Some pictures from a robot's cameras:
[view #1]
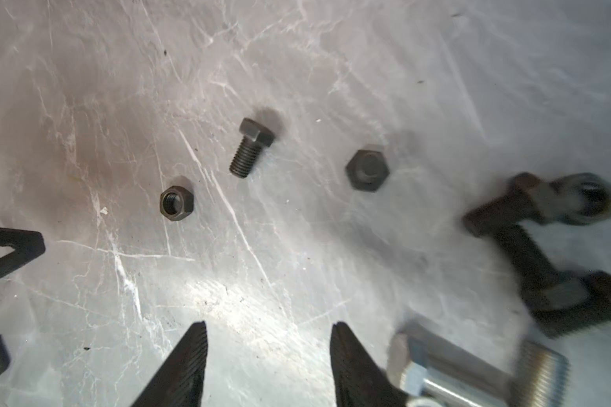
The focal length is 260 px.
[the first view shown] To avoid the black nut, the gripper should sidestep right.
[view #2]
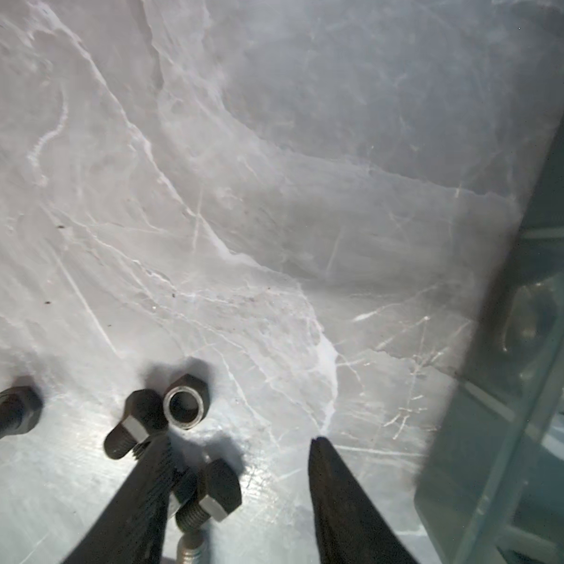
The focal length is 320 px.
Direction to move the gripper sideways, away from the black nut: right.
